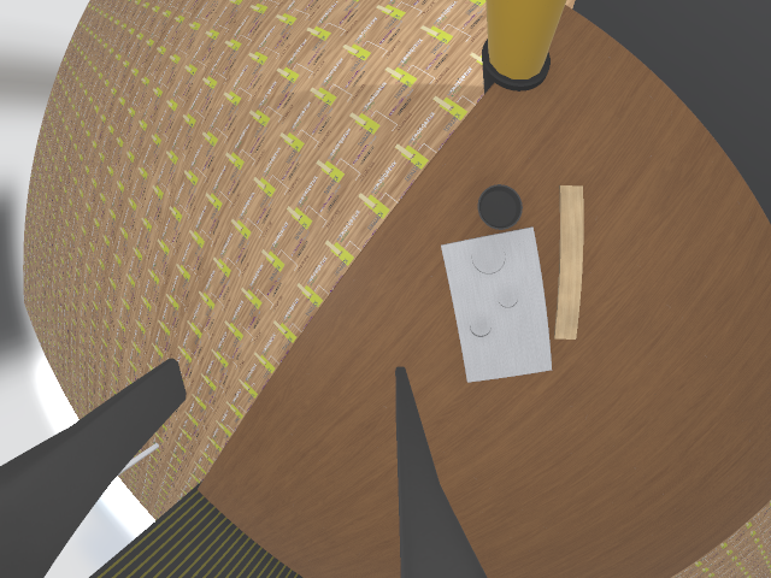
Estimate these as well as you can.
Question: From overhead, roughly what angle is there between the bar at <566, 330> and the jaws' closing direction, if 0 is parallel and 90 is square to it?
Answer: 89°

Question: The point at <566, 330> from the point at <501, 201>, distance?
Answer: 189 mm

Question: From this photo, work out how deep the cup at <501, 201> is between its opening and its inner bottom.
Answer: 47 mm

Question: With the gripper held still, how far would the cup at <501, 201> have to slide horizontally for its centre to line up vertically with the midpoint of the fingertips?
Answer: 98 mm

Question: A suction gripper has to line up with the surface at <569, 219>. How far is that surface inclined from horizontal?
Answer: 0°

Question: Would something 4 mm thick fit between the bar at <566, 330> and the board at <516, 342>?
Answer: yes

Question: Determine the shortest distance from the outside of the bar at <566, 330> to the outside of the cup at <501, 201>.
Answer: 56 mm

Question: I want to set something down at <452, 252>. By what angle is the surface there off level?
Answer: 0°

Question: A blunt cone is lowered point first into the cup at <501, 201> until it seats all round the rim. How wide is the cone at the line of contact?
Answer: 48 mm

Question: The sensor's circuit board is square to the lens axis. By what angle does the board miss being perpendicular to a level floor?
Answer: 69°

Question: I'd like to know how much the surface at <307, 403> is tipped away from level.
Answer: 0°

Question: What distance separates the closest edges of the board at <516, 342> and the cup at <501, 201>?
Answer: 6 mm

